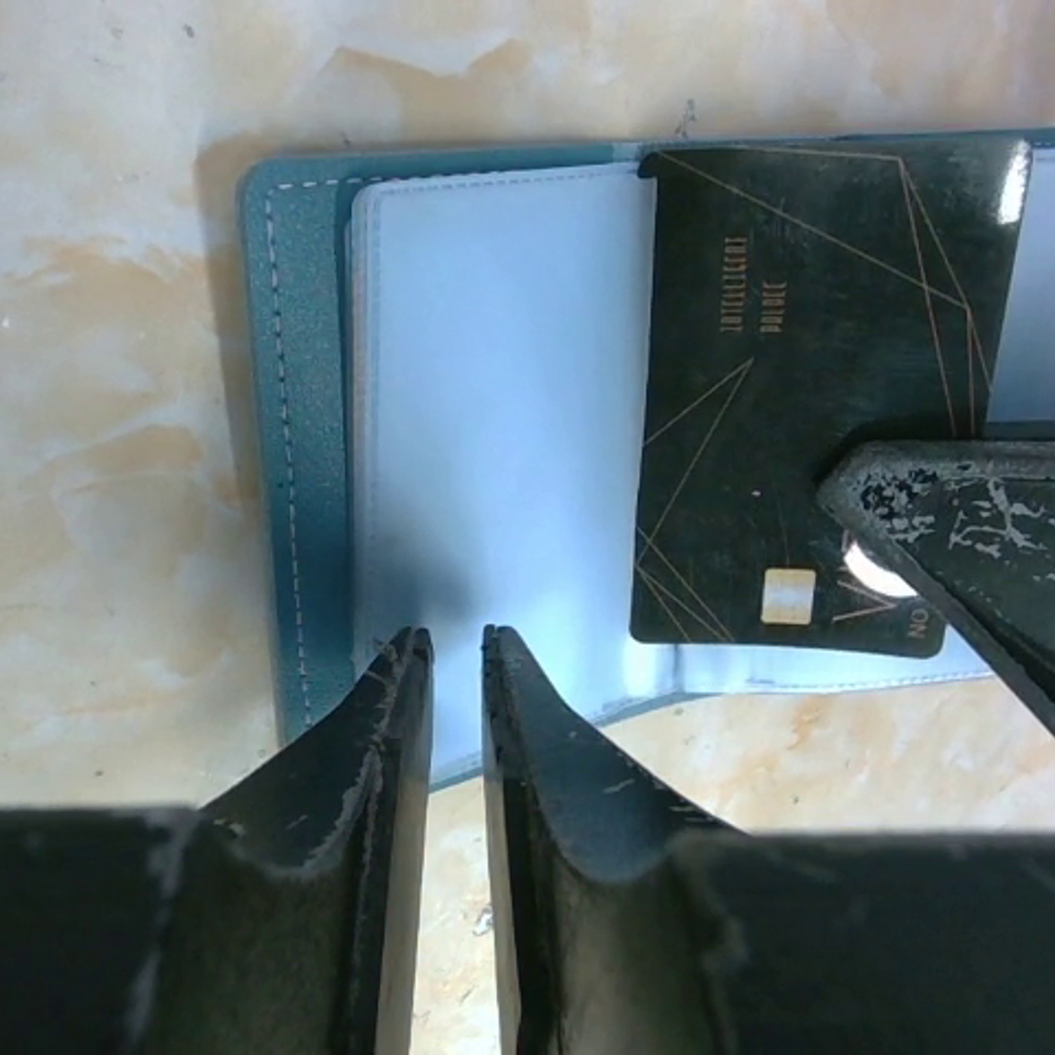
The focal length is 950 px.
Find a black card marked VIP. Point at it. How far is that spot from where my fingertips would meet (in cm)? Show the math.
Where the fingertips would meet: pixel (450, 651), depth ≈ 14.9 cm
Black card marked VIP: pixel (834, 242), depth ≈ 14.5 cm
Forward = object depth − fingertip depth = 14.5 − 14.9 = -0.4 cm
Right of the fingertips ≈ 5.9 cm
Down from the fingertips ≈ -6.3 cm
Straight-line distance = √(forward² + right² + down²) = √((-0.4)² + 5.9² + (-6.3)²) = 8.6 cm
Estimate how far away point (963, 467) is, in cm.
14.4
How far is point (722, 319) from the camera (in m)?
0.150
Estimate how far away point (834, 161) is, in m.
0.141
